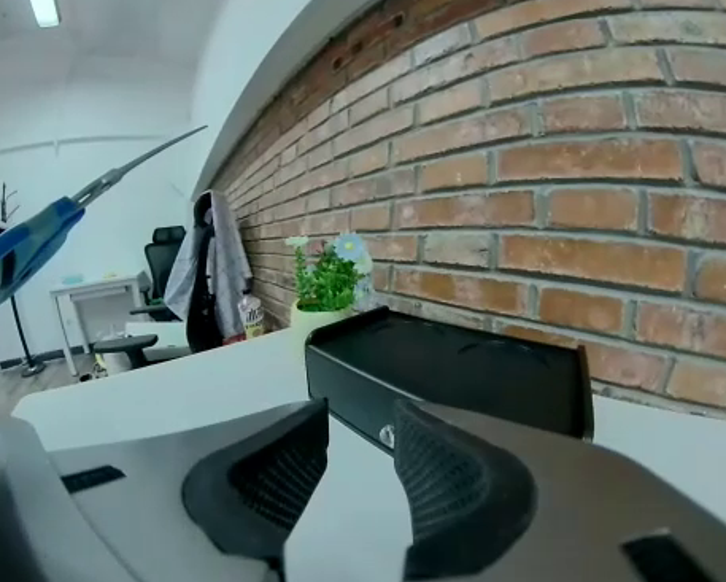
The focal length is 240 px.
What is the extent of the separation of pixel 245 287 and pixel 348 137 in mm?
890

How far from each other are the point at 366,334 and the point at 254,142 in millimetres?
1058

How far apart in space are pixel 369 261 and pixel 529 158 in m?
0.25

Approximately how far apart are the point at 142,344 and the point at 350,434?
34.77 inches

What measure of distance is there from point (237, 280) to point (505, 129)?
1109 millimetres

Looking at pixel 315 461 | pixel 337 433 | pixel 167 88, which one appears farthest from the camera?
pixel 167 88

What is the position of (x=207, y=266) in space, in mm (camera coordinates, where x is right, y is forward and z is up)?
(-664, 904, 100)

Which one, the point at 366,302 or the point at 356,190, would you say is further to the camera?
the point at 356,190

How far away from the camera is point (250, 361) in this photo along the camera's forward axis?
1.123 ft

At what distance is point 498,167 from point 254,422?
0.37m

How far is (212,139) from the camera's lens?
3.225ft

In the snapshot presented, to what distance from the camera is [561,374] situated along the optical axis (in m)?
0.16

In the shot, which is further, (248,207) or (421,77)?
(248,207)

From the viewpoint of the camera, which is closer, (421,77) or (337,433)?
(337,433)

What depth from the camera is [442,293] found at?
379mm

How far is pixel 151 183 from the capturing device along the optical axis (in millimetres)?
1853

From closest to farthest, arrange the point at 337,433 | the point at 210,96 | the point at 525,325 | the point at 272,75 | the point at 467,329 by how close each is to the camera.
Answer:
the point at 337,433, the point at 467,329, the point at 525,325, the point at 272,75, the point at 210,96

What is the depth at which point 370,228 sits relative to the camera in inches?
18.63

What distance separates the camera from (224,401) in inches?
9.75

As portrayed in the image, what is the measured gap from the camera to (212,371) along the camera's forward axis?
0.31 m

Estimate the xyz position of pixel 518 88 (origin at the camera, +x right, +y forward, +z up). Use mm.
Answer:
(213, 227, 267)

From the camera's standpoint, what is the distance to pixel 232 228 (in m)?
0.98

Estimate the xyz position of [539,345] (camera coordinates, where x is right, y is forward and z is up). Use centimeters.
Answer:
(17.7, 20.9, -5.6)
